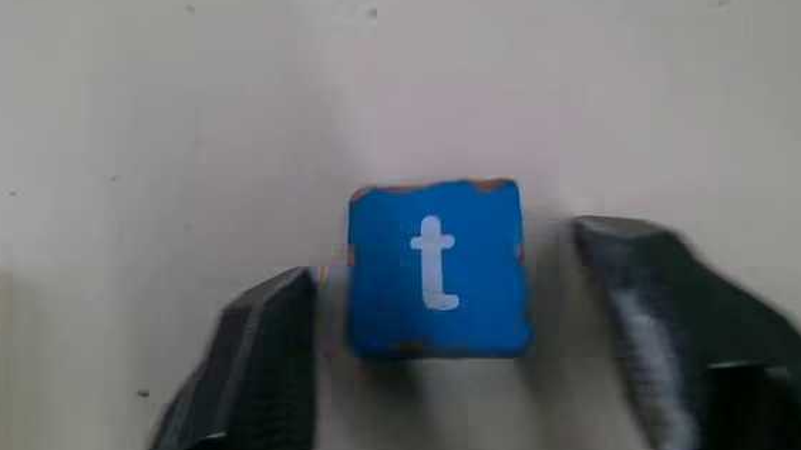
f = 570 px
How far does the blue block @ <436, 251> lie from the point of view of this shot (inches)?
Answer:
Estimated at 3.8 inches.
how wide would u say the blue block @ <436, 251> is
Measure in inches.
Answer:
Just about 1.1 inches.
